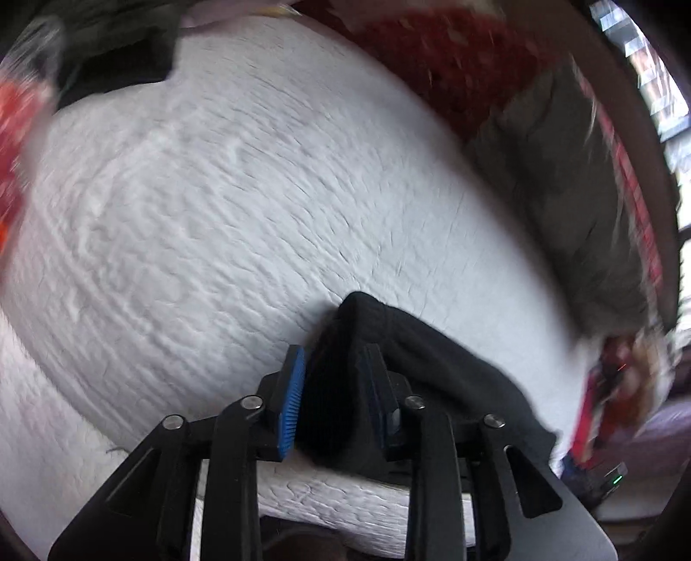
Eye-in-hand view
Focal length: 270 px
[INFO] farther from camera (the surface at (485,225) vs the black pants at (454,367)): The surface at (485,225).
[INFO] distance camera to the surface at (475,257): 299 mm.
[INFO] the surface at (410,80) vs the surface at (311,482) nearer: The surface at (311,482).
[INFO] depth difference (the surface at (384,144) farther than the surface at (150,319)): 136 mm.
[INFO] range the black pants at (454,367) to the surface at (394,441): 174 mm.
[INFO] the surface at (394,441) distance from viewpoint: 67 mm.
